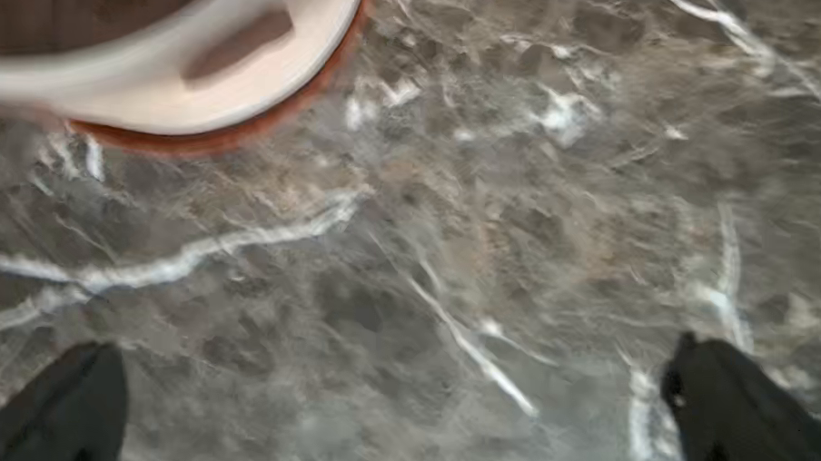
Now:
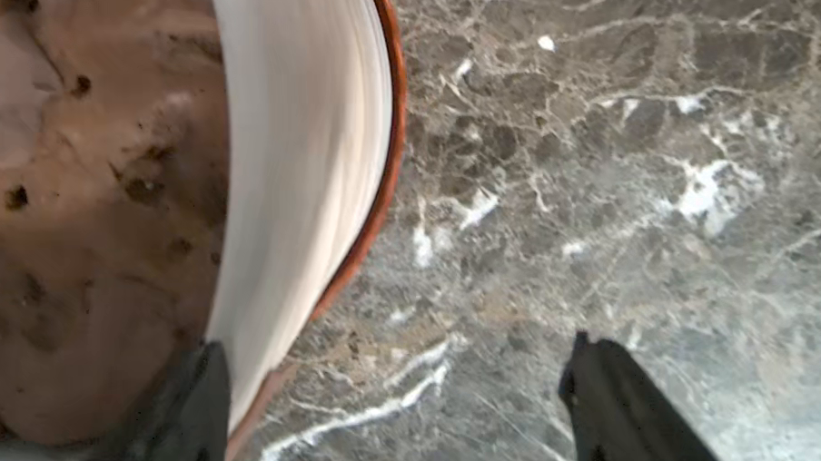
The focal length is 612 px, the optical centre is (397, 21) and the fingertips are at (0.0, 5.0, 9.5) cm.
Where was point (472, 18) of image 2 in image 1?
out of view
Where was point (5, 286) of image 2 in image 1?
out of view
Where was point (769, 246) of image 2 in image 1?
[601, 161]
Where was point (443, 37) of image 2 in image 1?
out of view
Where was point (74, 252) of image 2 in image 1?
out of view
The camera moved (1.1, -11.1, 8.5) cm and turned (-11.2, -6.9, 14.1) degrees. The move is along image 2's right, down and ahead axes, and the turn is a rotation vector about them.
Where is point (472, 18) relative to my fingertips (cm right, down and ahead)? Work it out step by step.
In image 1: out of view, so can't triangulate
Depth ~ 26.9 cm
Right of the camera = (x - centre x) * depth / focal length = (472 - 397) * 26.9 / 612 = 3.3 cm
Down from the camera = (y - centre y) * depth / focal length = (18 - 21) * 26.9 / 612 = -0.1 cm
Offset = (right, down, depth) - fingertips = (3.3, -0.1, 26.9) - (0.0, 5.0, 9.5) = (3.3, -5.1, 17.4) cm
Between the fingers? no
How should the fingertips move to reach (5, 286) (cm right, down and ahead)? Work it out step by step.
In image 1: out of view, so can't triangulate
Depth ~ 17.4 cm
Right of the camera ~ -11.1 cm
Down from the camera ~ 7.1 cm
Offset = (right, down, depth) - fingertips = (-11.1, 7.1, 17.4) - (0.0, 5.0, 9.5) = (-11.1, 2.1, 7.9) cm
Between the fingers? no
